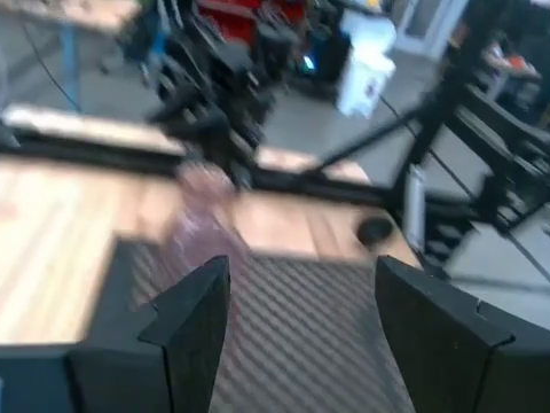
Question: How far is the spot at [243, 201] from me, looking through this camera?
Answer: The depth is 0.66 m.

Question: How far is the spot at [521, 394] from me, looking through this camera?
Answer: The depth is 0.05 m.

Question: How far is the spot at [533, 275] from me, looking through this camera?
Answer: The depth is 2.26 m.

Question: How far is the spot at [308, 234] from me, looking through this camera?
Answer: The depth is 0.63 m.

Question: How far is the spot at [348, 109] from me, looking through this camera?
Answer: The depth is 3.69 m.

